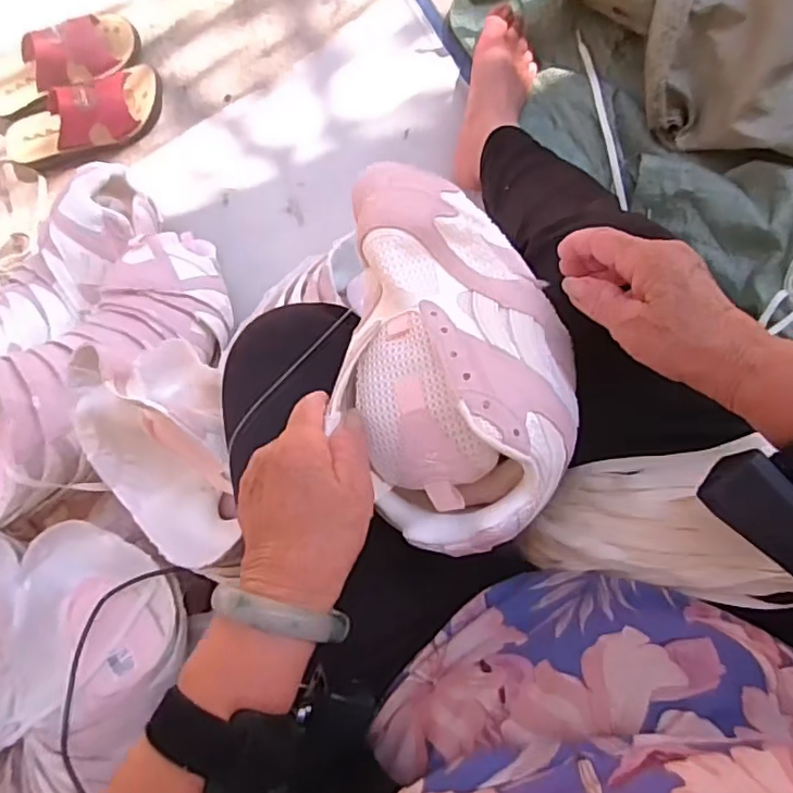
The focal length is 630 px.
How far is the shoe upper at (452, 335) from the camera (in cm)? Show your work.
Opposite edges: (453, 183), (415, 547)
Real size ≈ 21.6 cm
Size in pixels = sqrt((453 - 415)^2 + (547 - 183)^2) = 366 px
Distance = focal length * real size / size in pixels = 630 * 21.6 / 366 = 37.2 cm
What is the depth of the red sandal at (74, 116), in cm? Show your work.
Opposite edges: (4, 141), (161, 97)
Real size ≈ 21.6 cm
Size in pixels = sqrt((161 - 4)^2 + (141 - 97)^2) = 163 px
Distance = focal length * real size / size in pixels = 630 * 21.6 / 163 = 83.5 cm
